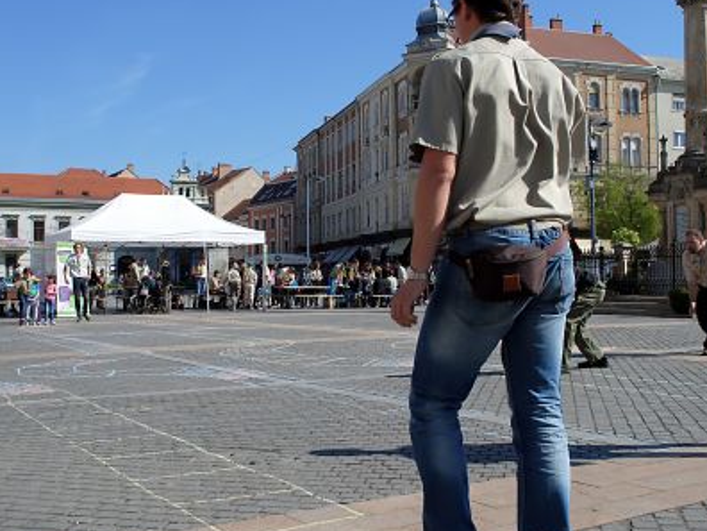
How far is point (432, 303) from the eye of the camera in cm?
298

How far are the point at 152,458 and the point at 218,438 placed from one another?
712 mm

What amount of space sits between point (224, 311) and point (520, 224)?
2814 centimetres

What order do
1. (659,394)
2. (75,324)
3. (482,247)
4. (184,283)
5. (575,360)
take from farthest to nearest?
(184,283), (75,324), (575,360), (659,394), (482,247)

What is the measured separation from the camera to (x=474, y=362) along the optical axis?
295 cm

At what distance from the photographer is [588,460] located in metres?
5.33

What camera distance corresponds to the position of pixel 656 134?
228 ft

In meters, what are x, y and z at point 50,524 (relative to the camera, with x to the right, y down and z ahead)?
(-1.41, 1.21, 4.13)

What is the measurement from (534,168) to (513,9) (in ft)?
1.84

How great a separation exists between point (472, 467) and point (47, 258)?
77.6ft

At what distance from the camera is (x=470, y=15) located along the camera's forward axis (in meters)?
3.09

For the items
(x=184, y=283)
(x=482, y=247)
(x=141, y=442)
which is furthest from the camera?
(x=184, y=283)

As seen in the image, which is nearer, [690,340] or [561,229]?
[561,229]

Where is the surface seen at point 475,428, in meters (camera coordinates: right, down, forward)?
(0.89, 1.18, 6.55)

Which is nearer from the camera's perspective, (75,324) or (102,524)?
(102,524)

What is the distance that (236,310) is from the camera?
31.7 m

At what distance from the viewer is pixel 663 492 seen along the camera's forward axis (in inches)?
178

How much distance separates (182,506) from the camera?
4430mm

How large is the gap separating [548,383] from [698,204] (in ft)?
90.9

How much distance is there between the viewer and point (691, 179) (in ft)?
93.9

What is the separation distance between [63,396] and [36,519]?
15.4 feet

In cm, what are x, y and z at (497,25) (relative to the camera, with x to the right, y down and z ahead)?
(49, -81, 304)

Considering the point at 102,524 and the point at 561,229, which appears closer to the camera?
the point at 561,229
